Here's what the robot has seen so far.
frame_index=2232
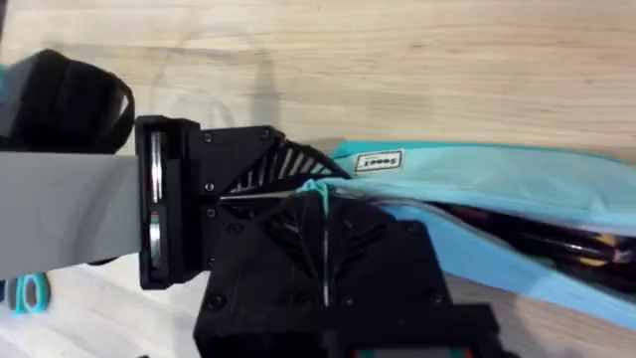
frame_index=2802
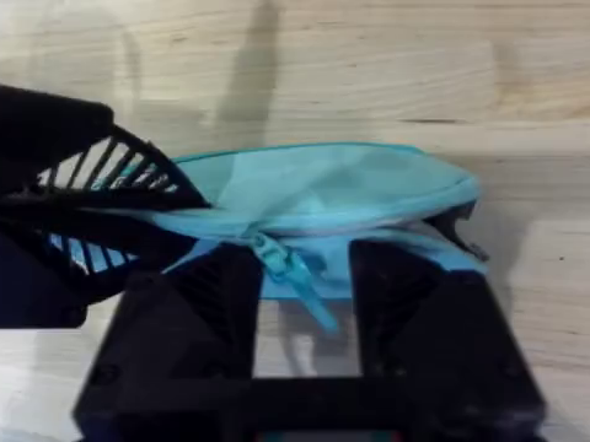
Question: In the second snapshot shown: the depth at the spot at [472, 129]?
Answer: Approximately 253 mm.

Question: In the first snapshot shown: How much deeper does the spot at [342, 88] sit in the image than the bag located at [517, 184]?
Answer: Approximately 106 mm.

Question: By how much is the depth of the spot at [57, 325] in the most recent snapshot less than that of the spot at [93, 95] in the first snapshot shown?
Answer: 80 mm.

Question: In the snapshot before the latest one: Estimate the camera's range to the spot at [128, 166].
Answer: Approximately 200 mm.

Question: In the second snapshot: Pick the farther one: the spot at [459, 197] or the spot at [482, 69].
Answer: The spot at [482, 69].

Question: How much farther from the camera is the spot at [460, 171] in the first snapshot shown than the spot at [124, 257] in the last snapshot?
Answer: 32 mm.

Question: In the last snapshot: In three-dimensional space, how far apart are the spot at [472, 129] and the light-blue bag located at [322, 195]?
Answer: Approximately 105 mm.

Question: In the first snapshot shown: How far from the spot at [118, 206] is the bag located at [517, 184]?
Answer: Approximately 224 mm.

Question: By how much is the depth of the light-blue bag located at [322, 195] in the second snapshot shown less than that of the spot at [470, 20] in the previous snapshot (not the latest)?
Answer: 67 mm.

